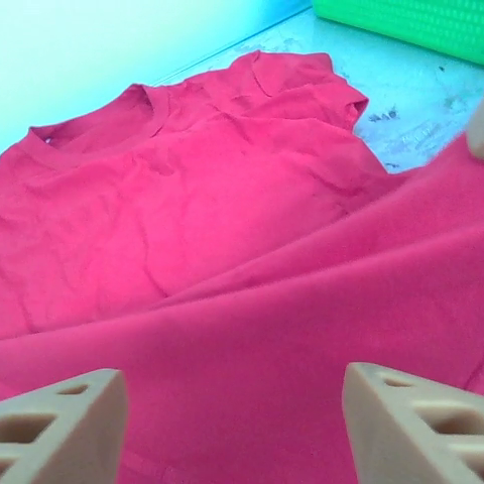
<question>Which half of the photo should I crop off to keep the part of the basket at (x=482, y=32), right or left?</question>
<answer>left</answer>
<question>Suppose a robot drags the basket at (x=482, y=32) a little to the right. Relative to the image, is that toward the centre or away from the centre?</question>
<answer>away from the centre</answer>
